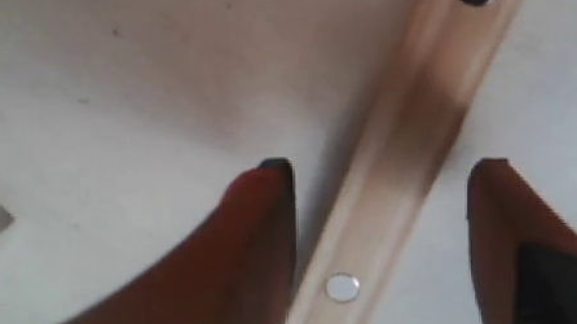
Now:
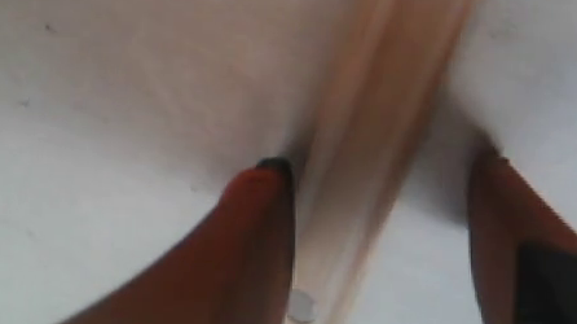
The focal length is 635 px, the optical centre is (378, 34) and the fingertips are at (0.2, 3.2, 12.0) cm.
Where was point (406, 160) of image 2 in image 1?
[445, 152]
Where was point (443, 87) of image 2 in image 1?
[480, 89]
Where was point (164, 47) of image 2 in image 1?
[220, 51]
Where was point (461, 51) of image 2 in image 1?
[497, 58]
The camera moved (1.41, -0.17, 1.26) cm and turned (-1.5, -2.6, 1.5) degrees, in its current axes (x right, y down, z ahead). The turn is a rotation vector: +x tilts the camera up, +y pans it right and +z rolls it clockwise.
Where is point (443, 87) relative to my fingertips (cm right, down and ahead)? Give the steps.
In image 1: (480, 89)
Lens distortion: small
With the camera's turn undone = (480, 89) rotated by (1.5, 2.6, -1.5) degrees = (511, 70)
Parallax in x = 511 − 443 = 68 px
Pixels from centre = 511 − 378 = 133 px
Depth = (focal length × move right − pixels from centre × move ahead) ÷ parallax = (635 × 1.41 − 133 × 1.26) ÷ 68 = (895.35 − 167.58) ÷ 68 = 727.77 ÷ 68 = 10.7 cm
Right of the camera = (x − centre x) × depth ÷ focal length = (443 − 378) × 10.7 ÷ 635 = 1.1 cm
Down from the camera = (y − centre y) × depth ÷ focal length = (87 − 34) × 10.7 ÷ 635 = 0.9 cm
Offset = (right, down, depth) − fingertips = (1.1, 0.9, 10.7) − (0.2, 3.2, 12.0) = (0.9, -2.3, -1.3) cm
Between the fingers? no
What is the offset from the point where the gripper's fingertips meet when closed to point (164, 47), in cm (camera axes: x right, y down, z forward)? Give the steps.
In image 1: (220, 51)
Lens distortion: small
With the camera's turn undone = (220, 51) rotated by (1.5, 2.6, -1.5) degrees = (251, 38)
Parallax in x = 251 − 164 = 87 px
Pixels from centre = 251 − 378 = -127 px
Depth = (focal length × move right − pixels from centre × move ahead) ÷ parallax = (635 × 1.41 − (-127) × 1.26) ÷ 87 = (895.35 − (-160.02)) ÷ 87 = 1055.37 ÷ 87 = 12.1 cm
Right of the camera = (x − centre x) × depth ÷ focal length = (164 − 378) × 12.1 ÷ 635 = -4.1 cm
Down from the camera = (y − centre y) × depth ÷ focal length = (47 − 34) × 12.1 ÷ 635 = 0.2 cm
Offset = (right, down, depth) − fingertips = (-4.1, 0.2, 12.1) − (0.2, 3.2, 12.0) = (-4.3, -3.0, 0.1) cm
Between the fingers? no
